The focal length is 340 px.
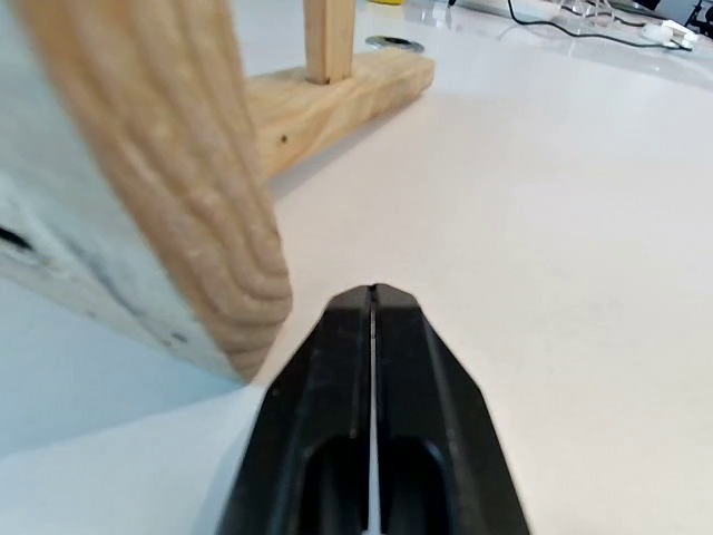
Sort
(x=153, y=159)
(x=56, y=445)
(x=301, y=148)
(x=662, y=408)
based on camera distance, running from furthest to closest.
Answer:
(x=301, y=148)
(x=662, y=408)
(x=56, y=445)
(x=153, y=159)

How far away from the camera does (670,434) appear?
0.309ft

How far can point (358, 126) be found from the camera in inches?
7.34

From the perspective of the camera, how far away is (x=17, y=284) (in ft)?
0.344

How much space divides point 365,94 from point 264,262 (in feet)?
0.458

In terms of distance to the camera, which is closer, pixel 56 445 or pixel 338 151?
pixel 56 445

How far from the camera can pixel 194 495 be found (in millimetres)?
74

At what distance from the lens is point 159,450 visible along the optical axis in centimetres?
8.0

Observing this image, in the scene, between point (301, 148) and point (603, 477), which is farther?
point (301, 148)

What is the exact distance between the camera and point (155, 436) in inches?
3.21

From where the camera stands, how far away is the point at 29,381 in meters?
0.087

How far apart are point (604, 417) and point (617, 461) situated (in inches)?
0.47

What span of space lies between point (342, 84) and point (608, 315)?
0.164 metres

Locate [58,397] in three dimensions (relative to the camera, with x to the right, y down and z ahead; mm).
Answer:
(-77, 29, 85)

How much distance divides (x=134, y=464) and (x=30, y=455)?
0.024 m

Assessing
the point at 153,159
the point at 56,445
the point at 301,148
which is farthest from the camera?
the point at 301,148

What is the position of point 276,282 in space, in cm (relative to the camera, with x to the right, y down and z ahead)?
(-2.3, 0.0, 9.2)

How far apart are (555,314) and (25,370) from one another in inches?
6.31

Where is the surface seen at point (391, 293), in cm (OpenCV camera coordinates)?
(0.8, 0.3, 9.1)

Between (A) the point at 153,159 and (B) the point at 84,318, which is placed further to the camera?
(B) the point at 84,318

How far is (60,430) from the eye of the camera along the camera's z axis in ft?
0.265

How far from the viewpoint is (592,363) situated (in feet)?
0.351
